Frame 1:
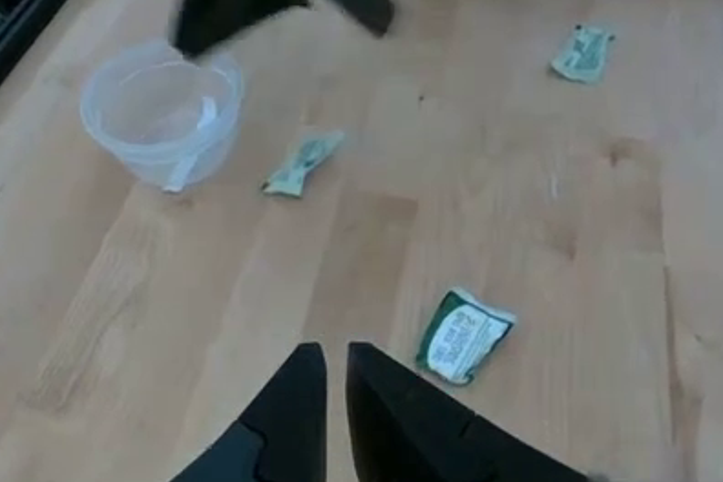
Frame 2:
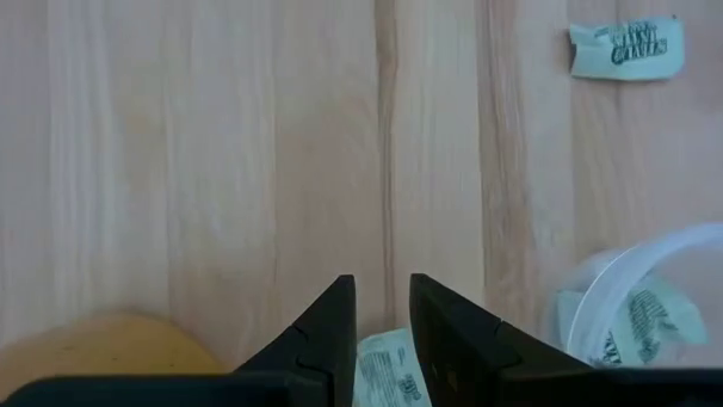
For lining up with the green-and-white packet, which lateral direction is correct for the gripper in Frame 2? Right.
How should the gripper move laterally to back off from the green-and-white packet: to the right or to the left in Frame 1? Left.
